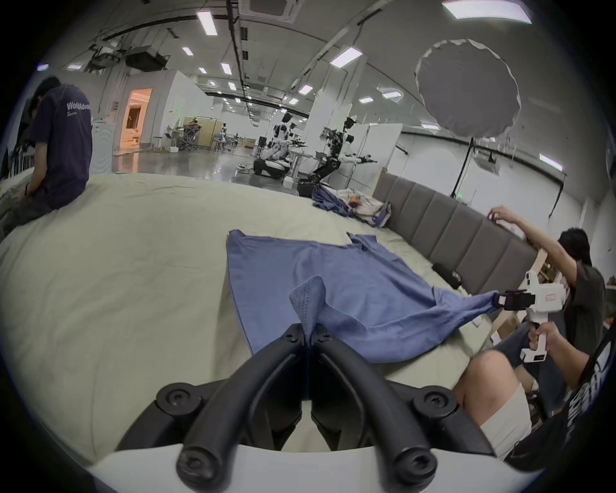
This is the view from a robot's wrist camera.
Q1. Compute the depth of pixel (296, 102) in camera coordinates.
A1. 5.90 m.

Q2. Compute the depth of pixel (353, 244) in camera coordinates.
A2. 0.65 m.

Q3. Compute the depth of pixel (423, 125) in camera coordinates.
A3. 5.79 m.

